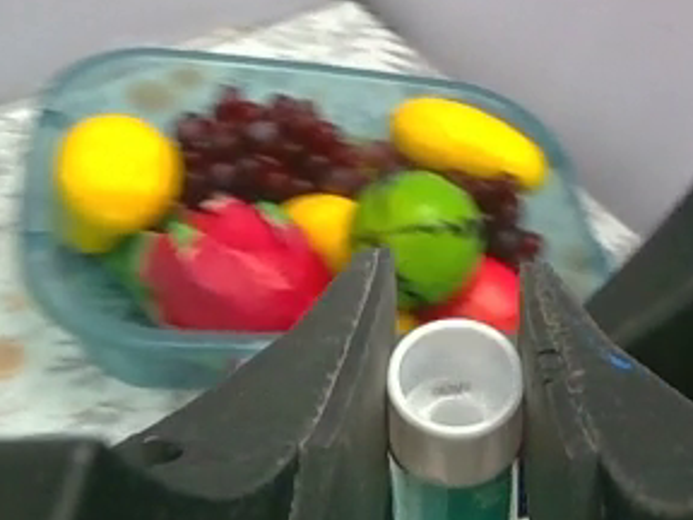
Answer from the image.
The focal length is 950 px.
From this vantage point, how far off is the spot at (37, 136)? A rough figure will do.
Approx. 59 centimetres.
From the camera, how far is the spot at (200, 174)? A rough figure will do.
Approx. 63 centimetres.
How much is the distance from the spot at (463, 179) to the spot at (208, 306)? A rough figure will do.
Approx. 21 centimetres.
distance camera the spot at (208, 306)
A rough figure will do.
Approx. 55 centimetres.
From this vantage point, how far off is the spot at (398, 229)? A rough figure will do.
Approx. 54 centimetres.
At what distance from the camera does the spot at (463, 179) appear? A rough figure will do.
Approx. 66 centimetres.
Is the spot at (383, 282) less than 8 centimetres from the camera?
No.
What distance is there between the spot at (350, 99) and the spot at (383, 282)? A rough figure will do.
Approx. 58 centimetres.
